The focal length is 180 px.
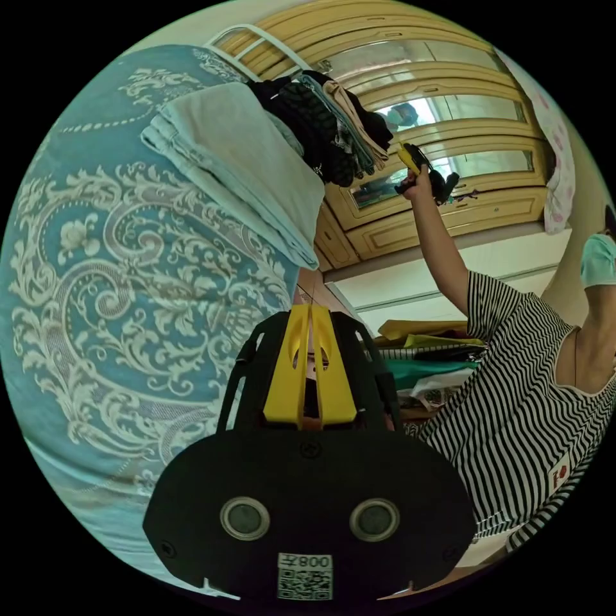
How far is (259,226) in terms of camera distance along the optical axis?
508mm

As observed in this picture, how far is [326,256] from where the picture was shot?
2633mm

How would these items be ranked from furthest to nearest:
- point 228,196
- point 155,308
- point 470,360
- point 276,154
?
point 470,360 → point 276,154 → point 228,196 → point 155,308

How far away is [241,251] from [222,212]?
0.13 metres

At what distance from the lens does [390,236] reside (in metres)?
2.09

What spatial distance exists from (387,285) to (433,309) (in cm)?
110.1

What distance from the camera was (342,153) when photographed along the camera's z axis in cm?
74.8

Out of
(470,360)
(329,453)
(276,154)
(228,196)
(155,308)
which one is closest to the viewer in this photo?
(329,453)

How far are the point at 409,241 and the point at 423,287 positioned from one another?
95.1cm

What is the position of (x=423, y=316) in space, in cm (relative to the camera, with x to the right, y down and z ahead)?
(218.9, 6.7, 311.2)

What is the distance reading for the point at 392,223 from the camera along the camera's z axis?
1.89 meters

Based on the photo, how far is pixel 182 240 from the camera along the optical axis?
325mm

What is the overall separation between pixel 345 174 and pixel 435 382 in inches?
58.77

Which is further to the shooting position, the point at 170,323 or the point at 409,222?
the point at 409,222

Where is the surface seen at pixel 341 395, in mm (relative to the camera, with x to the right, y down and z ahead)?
(12, 34, 69)

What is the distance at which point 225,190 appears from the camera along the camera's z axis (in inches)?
15.87

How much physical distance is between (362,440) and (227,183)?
585 mm

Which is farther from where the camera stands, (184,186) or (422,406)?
(422,406)

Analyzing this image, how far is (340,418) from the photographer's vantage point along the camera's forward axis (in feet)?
0.20

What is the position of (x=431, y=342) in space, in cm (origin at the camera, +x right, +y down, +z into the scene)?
(91.0, 22.0, 117.9)

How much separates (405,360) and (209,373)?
137.3 cm

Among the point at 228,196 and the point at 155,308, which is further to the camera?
the point at 228,196

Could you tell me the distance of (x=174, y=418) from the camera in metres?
0.25
